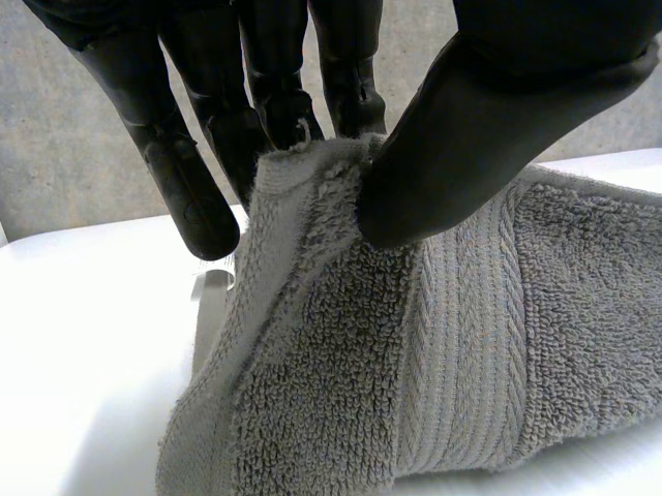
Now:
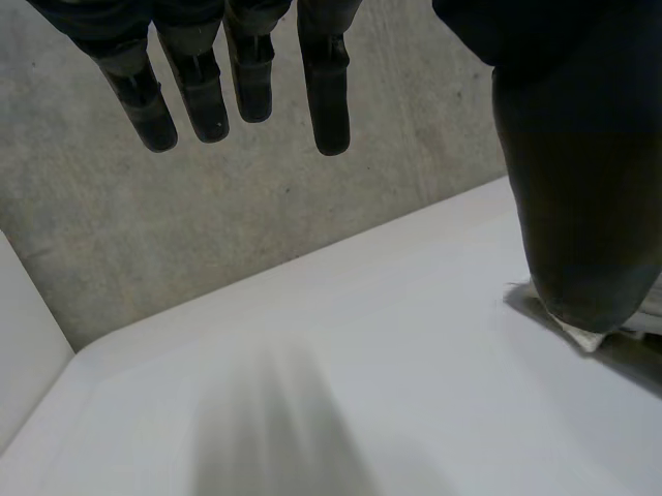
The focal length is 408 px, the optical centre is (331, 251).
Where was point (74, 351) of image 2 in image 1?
[8, 241]
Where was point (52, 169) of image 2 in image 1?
[19, 58]
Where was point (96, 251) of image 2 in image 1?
[50, 150]
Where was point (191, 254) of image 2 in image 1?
[144, 175]
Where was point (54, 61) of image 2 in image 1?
out of view
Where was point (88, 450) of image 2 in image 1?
out of view
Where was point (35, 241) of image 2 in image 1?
out of view
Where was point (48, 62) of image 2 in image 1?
out of view
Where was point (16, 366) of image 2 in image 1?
out of view
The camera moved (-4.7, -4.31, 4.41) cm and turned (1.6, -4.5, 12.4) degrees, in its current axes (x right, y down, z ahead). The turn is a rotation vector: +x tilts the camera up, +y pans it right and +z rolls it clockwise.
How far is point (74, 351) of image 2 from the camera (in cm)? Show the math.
In image 1: (8, 241)
Lens distortion: small
Without the rotation = (8, 241) rotated by (-1.6, 4.5, -12.4) degrees = (63, 315)
Parallax in y = 315 − 351 = -36 px
Pixels from centre = 315 − 251 = 64 px
Depth = (focal length × move down − pixels from centre × move ahead) ÷ parallax = (408 × (-4.31) − 64 × 4.41) ÷ (-36) = (-1758.48 − 282.24) ÷ (-36) = -2040.72 ÷ (-36) = 56.7 cm
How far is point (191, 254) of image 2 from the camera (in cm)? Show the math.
In image 1: (144, 175)
Lens distortion: small
Without the rotation = (144, 175) rotated by (-1.6, 4.5, -12.4) degrees = (172, 226)
Parallax in y = 226 − 254 = -28 px
Pixels from centre = 226 − 251 = -25 px
Depth = (focal length × move down − pixels from centre × move ahead) ÷ parallax = (408 × (-4.31) − (-25) × 4.41) ÷ (-28) = (-1758.48 − (-110.25)) ÷ (-28) = -1648.23 ÷ (-28) = 58.9 cm
